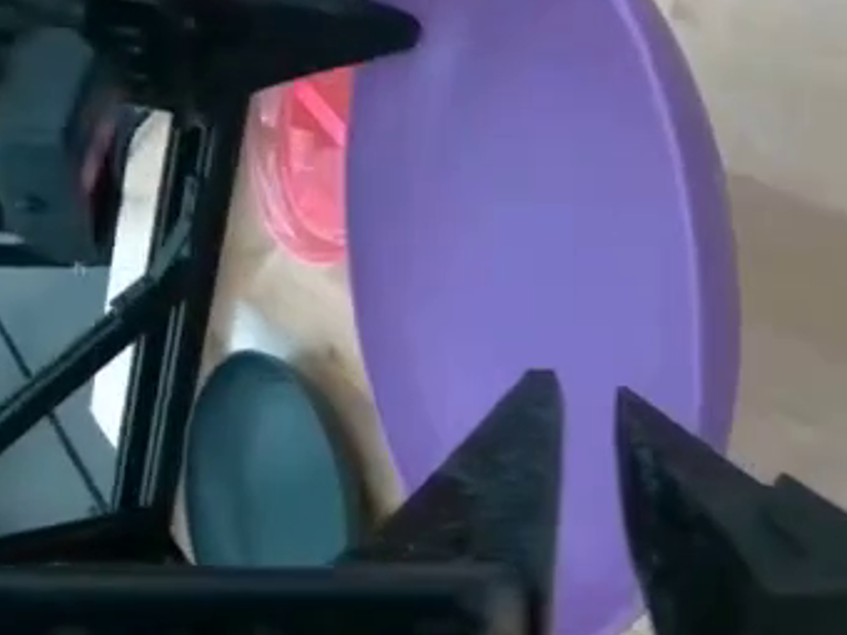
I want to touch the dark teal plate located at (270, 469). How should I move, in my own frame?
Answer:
Left: 157 mm; down: 249 mm; forward: 340 mm.
